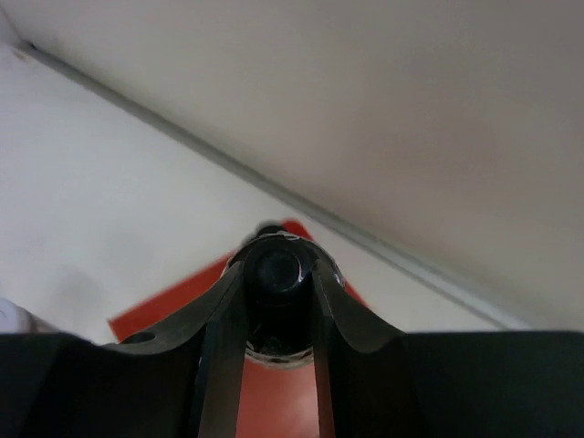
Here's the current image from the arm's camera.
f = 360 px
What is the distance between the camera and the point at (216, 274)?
14.1 in.
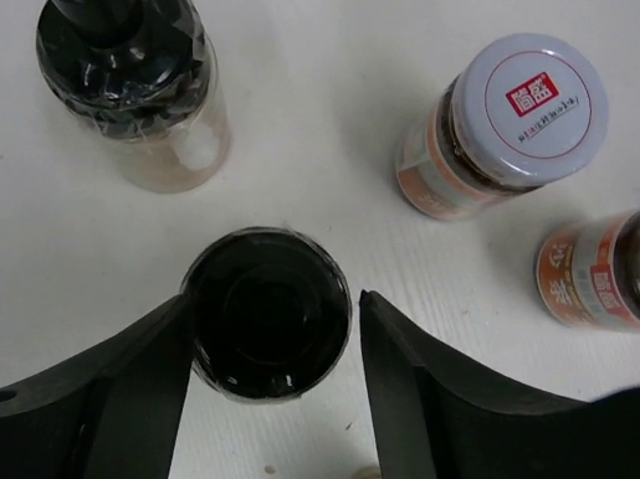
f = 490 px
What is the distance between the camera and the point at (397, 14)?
11.7 in.
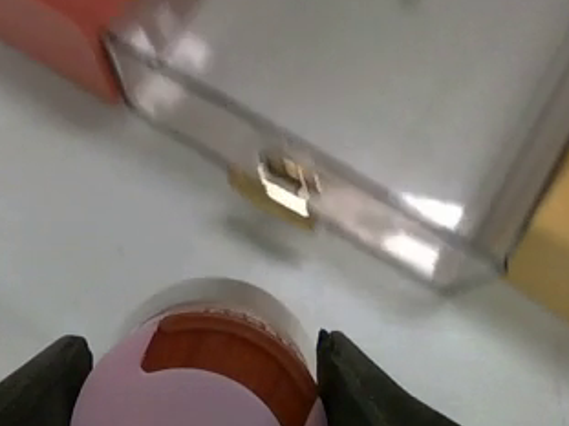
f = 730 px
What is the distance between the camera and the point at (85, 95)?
12.2 in.
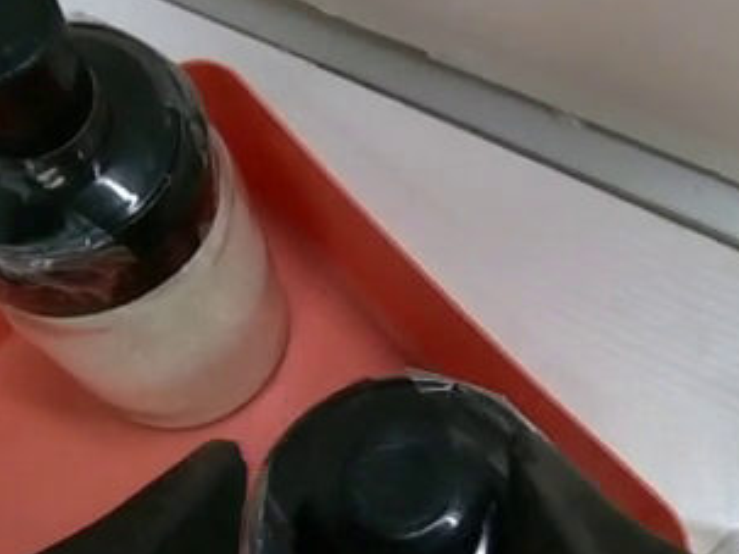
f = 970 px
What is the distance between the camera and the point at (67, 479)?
10.8 in.
